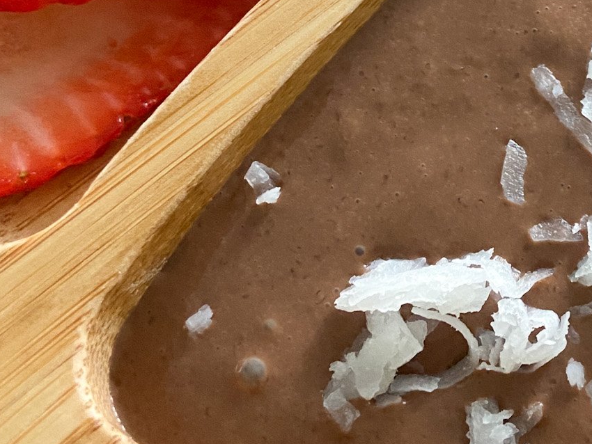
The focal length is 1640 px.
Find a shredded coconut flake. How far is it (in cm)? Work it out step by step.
Pixel: (435, 284)
Endpoints: (338, 295), (549, 272)
Size in pixels = sqrt((549 - 338)**2 + (295 - 272)**2) = 212 px
True size ~ 1.9 cm
Distance = focal length * true size / size in pixels = 1640 * 1.9 / 212 = 14.7 cm
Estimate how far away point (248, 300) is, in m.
0.148
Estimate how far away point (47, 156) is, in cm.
16.0
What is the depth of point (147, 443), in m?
0.145
